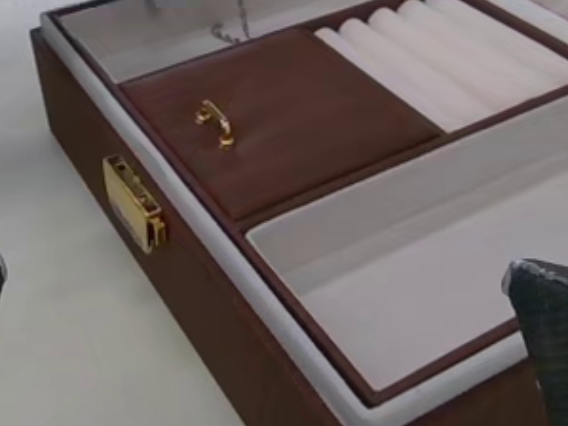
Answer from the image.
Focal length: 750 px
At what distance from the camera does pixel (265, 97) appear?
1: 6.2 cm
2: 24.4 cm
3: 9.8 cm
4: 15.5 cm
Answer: 2: 24.4 cm
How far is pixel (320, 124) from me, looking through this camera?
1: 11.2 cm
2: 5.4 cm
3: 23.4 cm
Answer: 3: 23.4 cm
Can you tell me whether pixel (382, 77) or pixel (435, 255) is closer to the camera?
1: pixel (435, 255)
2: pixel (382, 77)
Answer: 1: pixel (435, 255)
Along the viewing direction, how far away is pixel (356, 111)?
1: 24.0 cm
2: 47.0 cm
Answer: 1: 24.0 cm
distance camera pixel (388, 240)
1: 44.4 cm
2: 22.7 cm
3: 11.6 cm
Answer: 2: 22.7 cm
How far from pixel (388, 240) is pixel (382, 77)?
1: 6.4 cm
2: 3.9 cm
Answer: 1: 6.4 cm
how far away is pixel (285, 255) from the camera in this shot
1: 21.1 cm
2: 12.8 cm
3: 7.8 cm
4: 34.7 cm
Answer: 1: 21.1 cm
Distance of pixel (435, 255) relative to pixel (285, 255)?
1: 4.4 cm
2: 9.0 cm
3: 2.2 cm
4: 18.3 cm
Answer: 1: 4.4 cm
